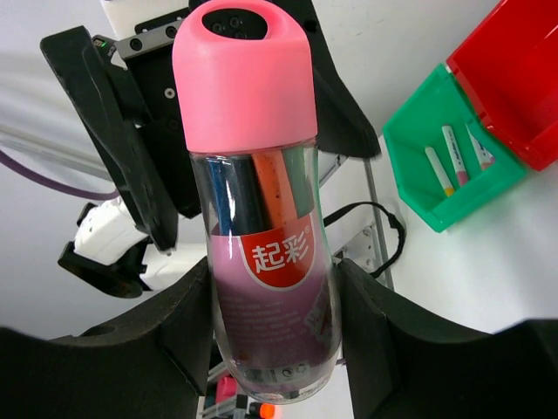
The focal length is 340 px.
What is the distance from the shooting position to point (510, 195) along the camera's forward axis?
38.3 centimetres

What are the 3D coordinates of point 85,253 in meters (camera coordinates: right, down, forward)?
(-0.253, 0.050, 0.431)

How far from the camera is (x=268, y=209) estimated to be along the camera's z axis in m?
0.104

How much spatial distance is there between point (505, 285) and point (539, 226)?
69 millimetres

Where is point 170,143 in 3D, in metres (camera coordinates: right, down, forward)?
(-0.062, -0.038, 0.185)

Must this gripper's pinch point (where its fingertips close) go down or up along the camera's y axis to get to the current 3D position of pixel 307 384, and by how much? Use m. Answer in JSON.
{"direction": "down", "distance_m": 0.037}

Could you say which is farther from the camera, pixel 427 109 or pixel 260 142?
pixel 427 109

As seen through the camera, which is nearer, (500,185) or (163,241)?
(163,241)

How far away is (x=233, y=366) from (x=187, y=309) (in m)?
0.039

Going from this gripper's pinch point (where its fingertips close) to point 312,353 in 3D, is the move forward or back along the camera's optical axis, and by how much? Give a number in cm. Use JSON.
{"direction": "back", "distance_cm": 3.3}

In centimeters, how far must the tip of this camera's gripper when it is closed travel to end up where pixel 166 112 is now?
10.9

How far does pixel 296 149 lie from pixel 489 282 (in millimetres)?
360

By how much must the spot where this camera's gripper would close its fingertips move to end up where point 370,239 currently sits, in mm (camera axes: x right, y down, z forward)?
(145, 22, 429)

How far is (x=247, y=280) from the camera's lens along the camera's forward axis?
4.29 inches

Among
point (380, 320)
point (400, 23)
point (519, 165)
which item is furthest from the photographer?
point (400, 23)

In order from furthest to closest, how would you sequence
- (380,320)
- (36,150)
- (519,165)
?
(36,150)
(519,165)
(380,320)

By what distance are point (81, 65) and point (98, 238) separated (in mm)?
309

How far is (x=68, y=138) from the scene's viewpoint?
2.488 ft

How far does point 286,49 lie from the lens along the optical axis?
96 mm

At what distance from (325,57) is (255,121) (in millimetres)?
84

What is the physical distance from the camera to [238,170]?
0.327 feet

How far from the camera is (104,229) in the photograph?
0.404m

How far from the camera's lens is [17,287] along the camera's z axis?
121.3cm

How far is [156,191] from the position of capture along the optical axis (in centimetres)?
13.9

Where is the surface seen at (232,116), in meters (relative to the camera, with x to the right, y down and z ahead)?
(-0.015, -0.027, 0.096)

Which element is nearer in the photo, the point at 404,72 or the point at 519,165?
the point at 519,165

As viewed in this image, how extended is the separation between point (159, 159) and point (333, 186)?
0.613 meters
